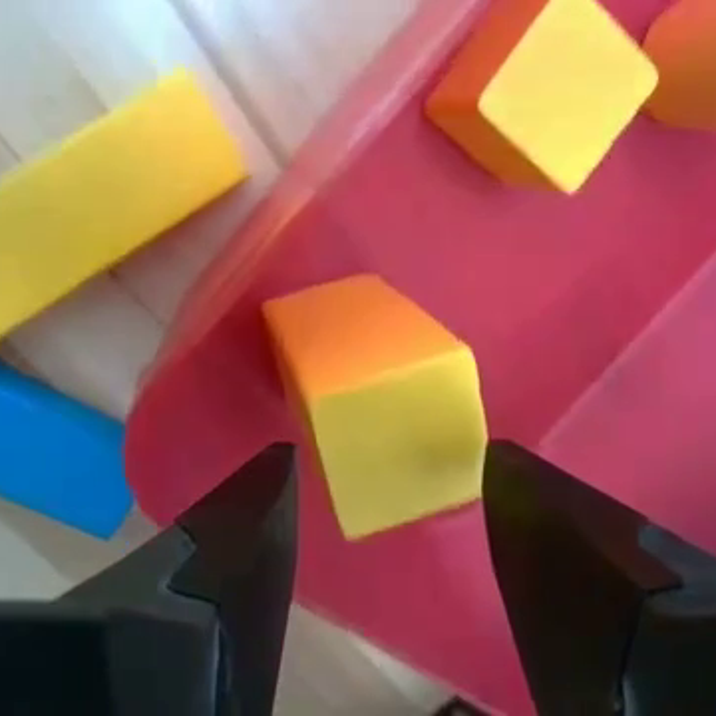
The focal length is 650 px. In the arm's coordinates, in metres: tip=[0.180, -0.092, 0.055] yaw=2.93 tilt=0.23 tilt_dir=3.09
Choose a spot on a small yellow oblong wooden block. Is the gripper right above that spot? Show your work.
Small yellow oblong wooden block: pixel (380, 370)
Where the gripper would land: (382, 465)
Gap right in the image ≈ -0.001 m
Gap up in the image ≈ 0.017 m
Image right, in the arm's axes = (cos(yaw), sin(yaw)) = (cos(2.93), sin(2.93)) = (-0.978, 0.210)
Image up, in the arm's axes = (-sin(yaw), cos(yaw)) = (-0.210, -0.978)
Move = gap right × image right + gap up × image up = -0.001 × (-0.978, 0.210) + 0.017 × (-0.210, -0.978) = (-0.003, -0.017) m
Goal = tip + move = (0.180, -0.092) + (-0.003, -0.017) = (0.177, -0.109) m
Distance to move = √((-0.003)² + (-0.017)²) = 0.017 m
Lined up (within 0.02 m)? 0.017 < 0.02, so yes
